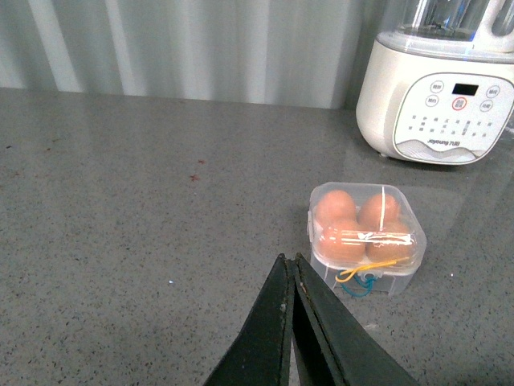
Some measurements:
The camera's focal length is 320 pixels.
- If a crop mistakenly cut the egg at pixel <340, 245> out of the photo, which half was kept, right or left?
[a] left
[b] right
- a
- Would a gripper entering from the left border of the photo reach the box at pixel <365, 231> sooner than one entering from the right border?
[a] no
[b] yes
- a
